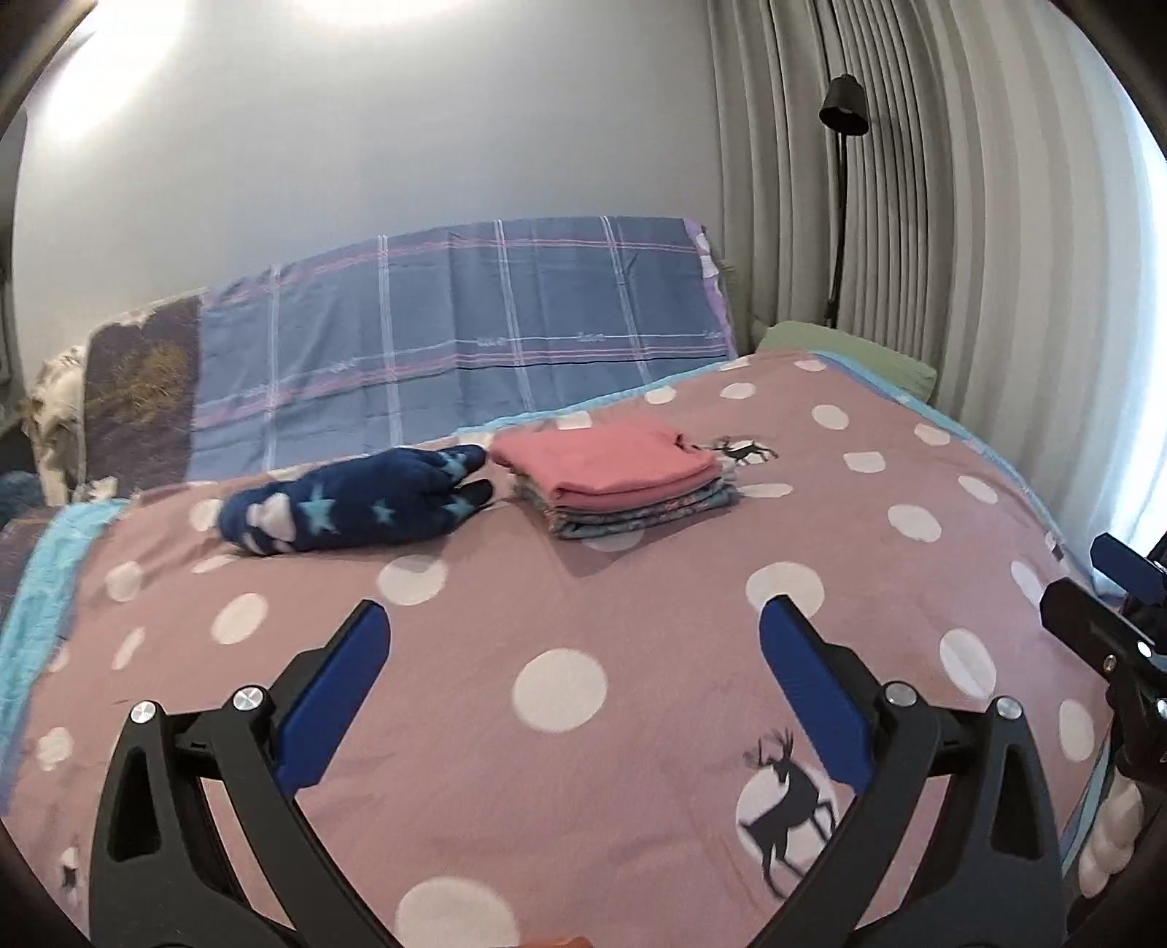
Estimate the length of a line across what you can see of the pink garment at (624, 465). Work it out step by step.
Physical size ~ 20.4 cm
Edges: (526, 475), (715, 456)
Size in the image = sqrt((715 - 526)**2 + (475 - 456)**2) = 190 px
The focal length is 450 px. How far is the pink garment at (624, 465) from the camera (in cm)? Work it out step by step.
Distance = focal length * physical size / size in the image = 450 * 20.4 / 190 = 48.3 cm
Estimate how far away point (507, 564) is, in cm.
41.7
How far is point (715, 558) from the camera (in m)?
0.399
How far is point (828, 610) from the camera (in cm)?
31.8
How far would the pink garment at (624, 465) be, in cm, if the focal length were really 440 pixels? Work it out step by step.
Distance = focal length * physical size / size in the image = 440 * 20.4 / 190 = 47.2 cm
